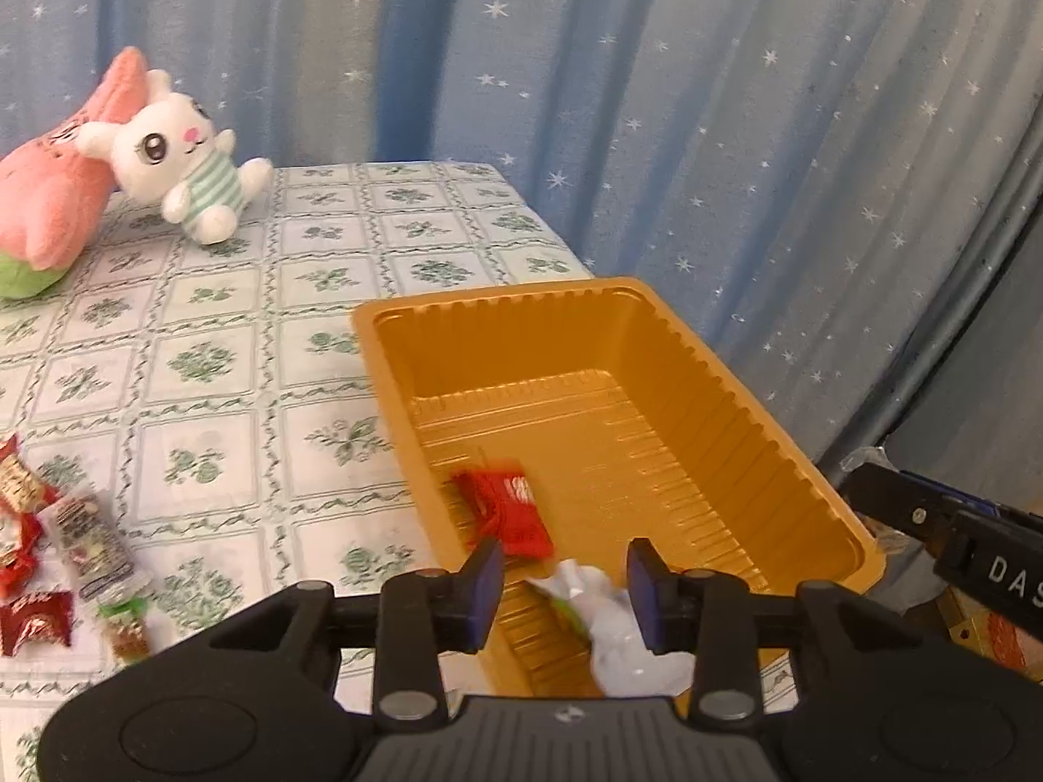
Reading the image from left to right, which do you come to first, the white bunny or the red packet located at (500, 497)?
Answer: The white bunny
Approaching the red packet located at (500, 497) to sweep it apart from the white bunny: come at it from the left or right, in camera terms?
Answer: Left
